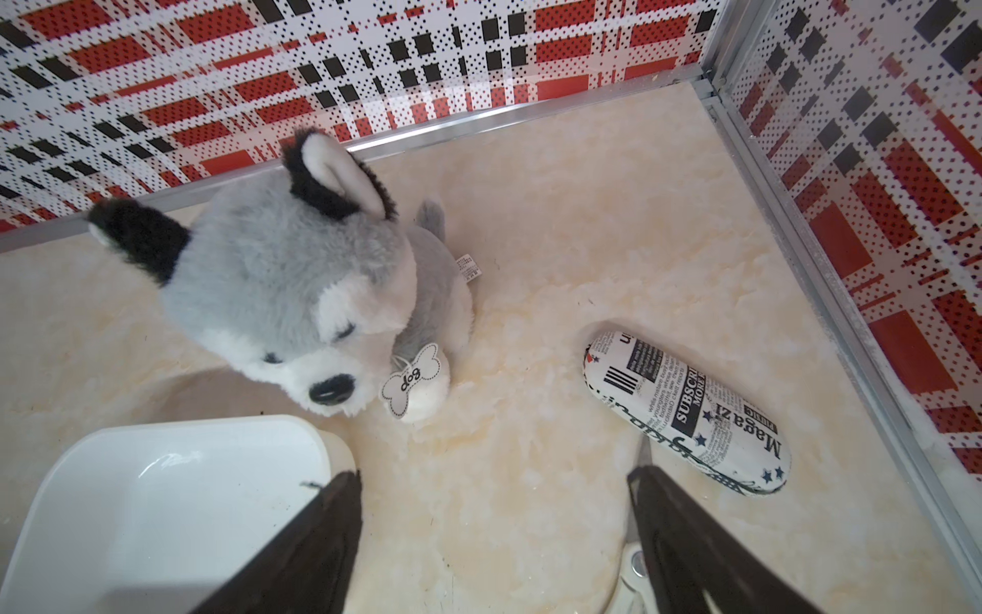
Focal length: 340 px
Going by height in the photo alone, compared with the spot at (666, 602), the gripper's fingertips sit higher.
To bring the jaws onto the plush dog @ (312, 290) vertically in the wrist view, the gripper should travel 2.6 cm up.
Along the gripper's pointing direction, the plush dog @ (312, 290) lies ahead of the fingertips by 7.0 cm.
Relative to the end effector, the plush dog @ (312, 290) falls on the left.
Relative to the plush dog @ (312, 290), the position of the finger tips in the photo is lower.
